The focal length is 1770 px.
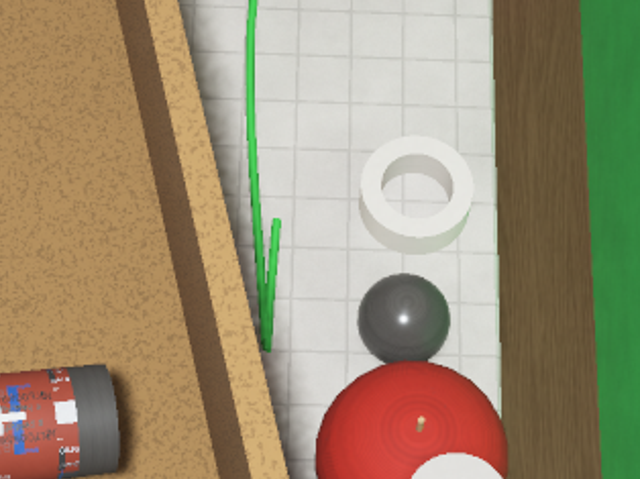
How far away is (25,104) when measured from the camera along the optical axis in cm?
80.8

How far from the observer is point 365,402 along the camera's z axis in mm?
687

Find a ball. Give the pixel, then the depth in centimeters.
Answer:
(404, 318), 73.2 centimeters

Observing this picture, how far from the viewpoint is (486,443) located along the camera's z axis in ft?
2.24

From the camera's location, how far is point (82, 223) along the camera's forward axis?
78.5 centimetres
